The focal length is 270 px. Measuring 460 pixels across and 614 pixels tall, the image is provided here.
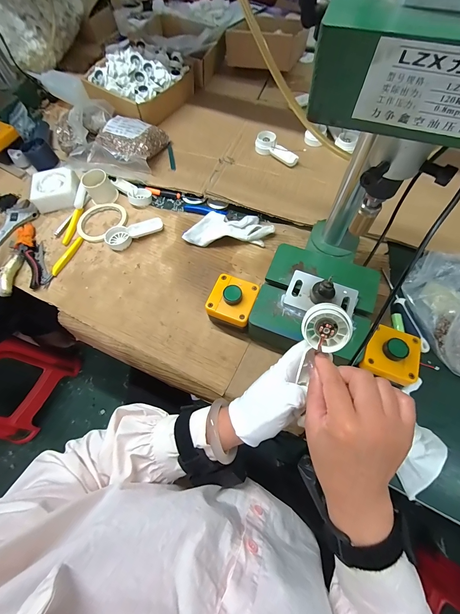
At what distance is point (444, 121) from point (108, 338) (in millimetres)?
473

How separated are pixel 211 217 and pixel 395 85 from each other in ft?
1.323

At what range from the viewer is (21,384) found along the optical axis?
1.038 m

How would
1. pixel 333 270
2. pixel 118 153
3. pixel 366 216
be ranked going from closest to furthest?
pixel 366 216 < pixel 333 270 < pixel 118 153

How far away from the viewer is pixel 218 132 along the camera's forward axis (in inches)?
25.80

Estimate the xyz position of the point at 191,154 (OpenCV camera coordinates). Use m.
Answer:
(-0.090, -0.352, 0.620)

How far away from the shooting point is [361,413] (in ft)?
0.732

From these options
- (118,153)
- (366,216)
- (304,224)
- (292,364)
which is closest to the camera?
(366,216)

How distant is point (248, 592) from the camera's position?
0.217 meters

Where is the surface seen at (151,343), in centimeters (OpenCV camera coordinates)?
(-13.0, 6.0, 44.5)

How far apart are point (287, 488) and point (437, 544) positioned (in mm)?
843

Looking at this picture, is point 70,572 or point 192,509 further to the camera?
point 192,509

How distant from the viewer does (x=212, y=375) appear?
16.30 inches

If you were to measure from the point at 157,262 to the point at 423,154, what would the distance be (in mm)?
419

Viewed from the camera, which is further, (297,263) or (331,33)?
(297,263)

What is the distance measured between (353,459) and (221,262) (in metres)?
0.367

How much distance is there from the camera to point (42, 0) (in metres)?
0.700

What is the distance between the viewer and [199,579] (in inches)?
8.44

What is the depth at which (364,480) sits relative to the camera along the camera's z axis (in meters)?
0.217

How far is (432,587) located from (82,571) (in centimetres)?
101.7

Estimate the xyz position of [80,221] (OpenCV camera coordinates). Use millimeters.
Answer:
(-306, -175, 549)

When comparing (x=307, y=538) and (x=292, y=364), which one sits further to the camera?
(x=307, y=538)

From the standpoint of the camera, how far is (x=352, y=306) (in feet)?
1.248
